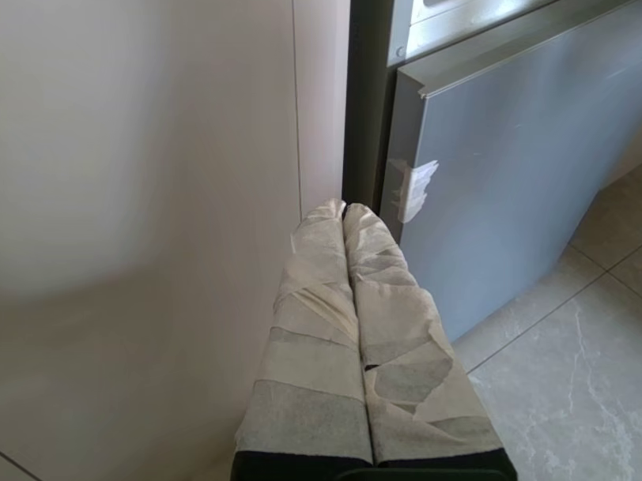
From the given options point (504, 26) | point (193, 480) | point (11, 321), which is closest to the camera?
point (11, 321)

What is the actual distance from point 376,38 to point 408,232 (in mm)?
261

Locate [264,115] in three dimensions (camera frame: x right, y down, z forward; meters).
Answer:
(-0.060, -0.130, 0.539)

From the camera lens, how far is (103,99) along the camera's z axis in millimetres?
418

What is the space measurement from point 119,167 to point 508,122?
480mm

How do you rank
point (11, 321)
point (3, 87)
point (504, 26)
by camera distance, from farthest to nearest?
point (504, 26) → point (11, 321) → point (3, 87)

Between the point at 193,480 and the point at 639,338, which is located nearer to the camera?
the point at 193,480

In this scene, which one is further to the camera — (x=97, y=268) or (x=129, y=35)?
(x=97, y=268)

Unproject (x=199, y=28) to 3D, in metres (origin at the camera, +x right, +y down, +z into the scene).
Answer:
(-0.102, -0.177, 0.431)

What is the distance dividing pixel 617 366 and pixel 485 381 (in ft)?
1.04

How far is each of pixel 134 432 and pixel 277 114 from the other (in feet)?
1.80

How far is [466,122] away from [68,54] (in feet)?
1.42

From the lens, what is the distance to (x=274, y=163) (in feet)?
1.95

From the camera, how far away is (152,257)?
57.2 cm

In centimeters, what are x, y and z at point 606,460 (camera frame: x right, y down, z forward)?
(59.0, 45.5, 109.9)

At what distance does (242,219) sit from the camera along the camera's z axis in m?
0.62

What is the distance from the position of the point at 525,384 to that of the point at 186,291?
0.88 meters

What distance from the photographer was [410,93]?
0.56m

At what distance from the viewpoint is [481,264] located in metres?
0.98

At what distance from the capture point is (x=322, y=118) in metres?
0.60

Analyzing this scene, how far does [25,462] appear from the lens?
0.67m

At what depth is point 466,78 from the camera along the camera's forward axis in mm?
565

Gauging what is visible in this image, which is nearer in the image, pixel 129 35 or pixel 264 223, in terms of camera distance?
pixel 129 35
